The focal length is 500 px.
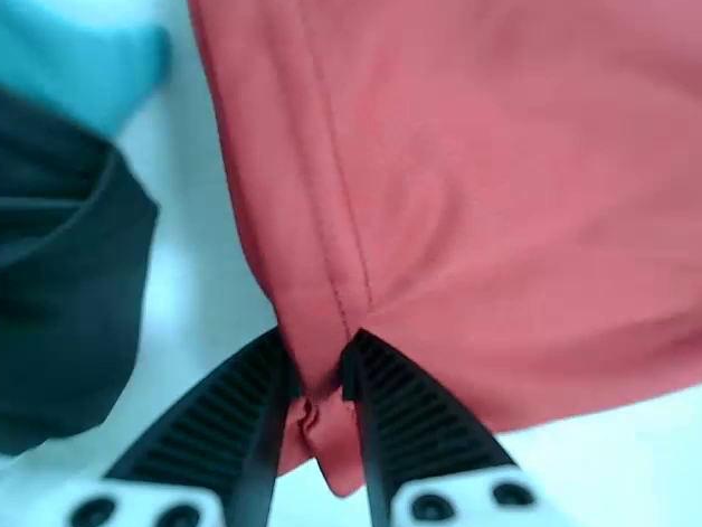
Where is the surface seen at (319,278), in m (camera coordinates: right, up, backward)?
(-0.008, -0.004, -0.131)

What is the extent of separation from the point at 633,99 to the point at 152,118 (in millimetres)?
124

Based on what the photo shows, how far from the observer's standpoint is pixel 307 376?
0.126m

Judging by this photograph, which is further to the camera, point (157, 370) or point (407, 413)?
point (157, 370)

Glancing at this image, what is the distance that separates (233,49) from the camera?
0.113 m

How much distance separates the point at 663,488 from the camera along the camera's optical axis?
20.6cm

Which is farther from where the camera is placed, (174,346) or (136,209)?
(174,346)

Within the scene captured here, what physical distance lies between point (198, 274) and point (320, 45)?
0.073m

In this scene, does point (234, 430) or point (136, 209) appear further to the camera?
point (136, 209)

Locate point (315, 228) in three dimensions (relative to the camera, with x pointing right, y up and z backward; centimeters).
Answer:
(-0.9, 0.9, -12.7)

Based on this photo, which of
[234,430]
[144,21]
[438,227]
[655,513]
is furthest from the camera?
[655,513]

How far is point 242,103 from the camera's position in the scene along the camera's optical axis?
11.6 cm

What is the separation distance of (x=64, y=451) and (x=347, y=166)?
0.477 feet

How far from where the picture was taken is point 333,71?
0.387 ft

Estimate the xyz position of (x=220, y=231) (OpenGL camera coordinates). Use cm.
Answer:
(-3.7, 0.9, -14.2)

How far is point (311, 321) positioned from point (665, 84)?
0.111 meters

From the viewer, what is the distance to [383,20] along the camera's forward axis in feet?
0.381

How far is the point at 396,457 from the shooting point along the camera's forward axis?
0.085 meters

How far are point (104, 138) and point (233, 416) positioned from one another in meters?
0.072

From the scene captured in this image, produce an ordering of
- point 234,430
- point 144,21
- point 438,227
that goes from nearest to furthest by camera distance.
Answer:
point 234,430 < point 144,21 < point 438,227

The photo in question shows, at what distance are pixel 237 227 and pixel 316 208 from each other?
2.2 cm

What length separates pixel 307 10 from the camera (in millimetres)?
113

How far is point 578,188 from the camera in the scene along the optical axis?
0.142 m
